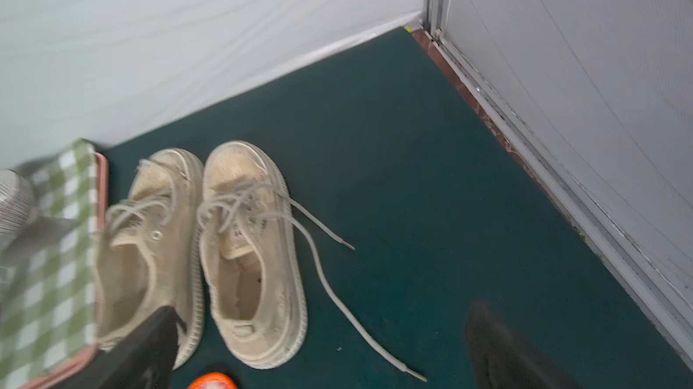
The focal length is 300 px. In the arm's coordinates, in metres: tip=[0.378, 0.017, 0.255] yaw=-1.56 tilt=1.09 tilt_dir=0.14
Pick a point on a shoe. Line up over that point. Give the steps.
Shoe: pixel (146, 243)
Going straight down, the gripper lands at: (371, 364)
Offset right in the image ≈ -0.221 m
Offset up in the image ≈ 0.097 m
Image right, in the arm's axes = (cos(yaw), sin(yaw)) = (cos(-1.56), sin(-1.56)) = (0.011, -1.000)
Image up, in the arm's axes = (-sin(yaw), cos(yaw)) = (1.000, 0.011)
Move = offset right × image right + offset up × image up = -0.221 × (0.011, -1.000) + 0.097 × (1.000, 0.011) = (0.095, 0.222) m
Goal = tip + move = (0.378, 0.017) + (0.095, 0.222) = (0.473, 0.239) m
Length of the move = √(0.095² + 0.222²) = 0.241 m
Lined up before moving (within 0.02 m)? 0.241 ≥ 0.02, so no
